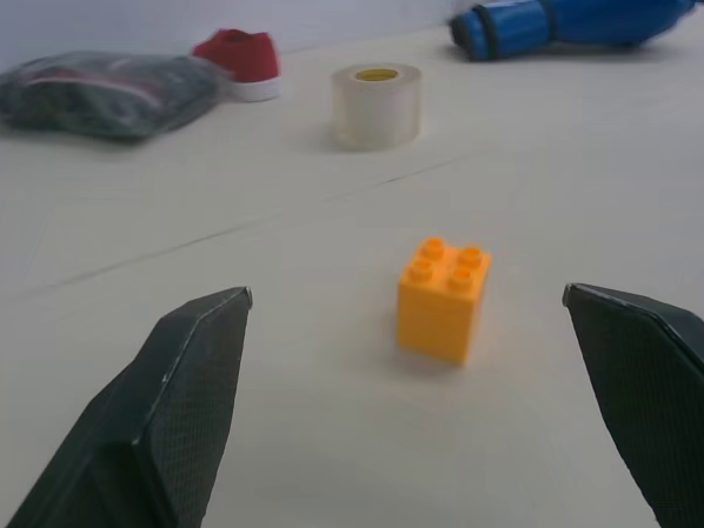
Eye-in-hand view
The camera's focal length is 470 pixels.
I'm trying to tell which is farther from the camera, pixel <386, 362> or pixel <259, 88>.
Answer: Pixel <259, 88>.
Which sits in front relative to the camera, pixel <665, 380> or the orange cube near <444, 299>?
Answer: Pixel <665, 380>.
What distance separates pixel <138, 112> from the camera?
Answer: About 411 millimeters.
how far away is pixel <168, 338> from the orange cube near <444, 299>
Answer: About 126 millimeters.
